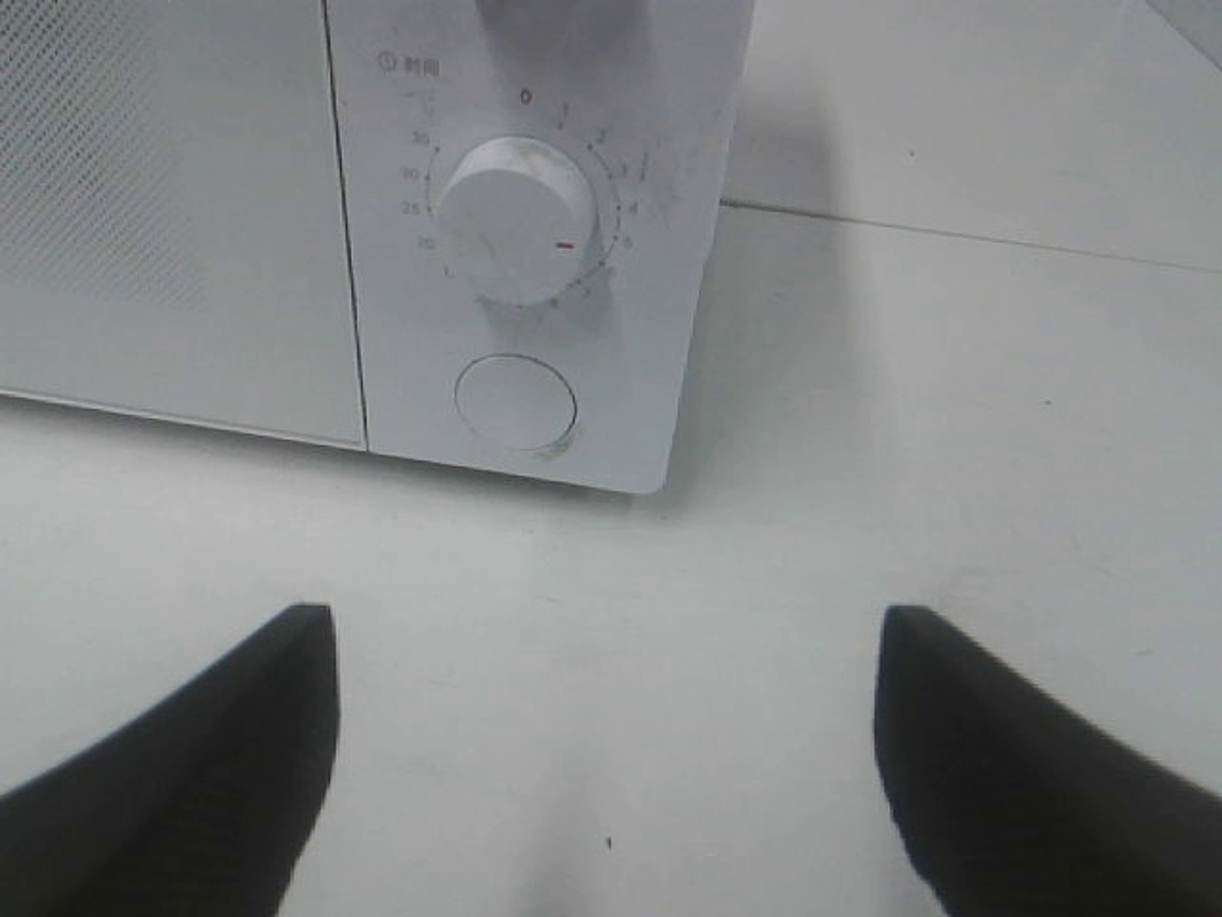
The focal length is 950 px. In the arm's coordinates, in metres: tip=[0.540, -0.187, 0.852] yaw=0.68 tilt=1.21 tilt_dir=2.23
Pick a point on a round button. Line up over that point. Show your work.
Round button: at (516, 400)
Where the gripper would land: below the picture
Gap right in the picture ≈ -0.020 m
Gap up in the picture ≈ 0.141 m
Picture right, in the arm's axes = (cos(yaw), sin(yaw)) = (cos(0.68), sin(0.68)) = (0.778, 0.629)
Picture up, in the arm's axes = (-sin(yaw), cos(yaw)) = (-0.629, 0.778)
Move = gap right × picture right + gap up × picture up = -0.020 × (0.778, 0.629) + 0.141 × (-0.629, 0.778) = (-0.104, 0.097) m
New position = tip + move = (0.540, -0.187) + (-0.104, 0.097) = (0.436, -0.090) m
Length of the move = √((-0.104)² + 0.097²) = 0.142 m
Lined up already (within 0.02 m)? 0.142 ≥ 0.02, so no
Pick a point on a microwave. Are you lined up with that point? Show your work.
Microwave: at (388, 228)
Where the gripper would land: below the picture
Gap right in the picture ≈ -0.053 m
Gap up in the picture ≈ 0.149 m
Picture right, in the arm's axes = (cos(yaw), sin(yaw)) = (cos(0.68), sin(0.68)) = (0.778, 0.629)
Picture up, in the arm's axes = (-sin(yaw), cos(yaw)) = (-0.629, 0.778)
Move = gap right × picture right + gap up × picture up = -0.053 × (0.778, 0.629) + 0.149 × (-0.629, 0.778) = (-0.135, 0.083) m
New position = tip + move = (0.540, -0.187) + (-0.135, 0.083) = (0.405, -0.104) m
Length of the move = √((-0.135)² + 0.083²) = 0.158 m
Lined up (within 0.02 m)? 0.158 ≥ 0.02, so no
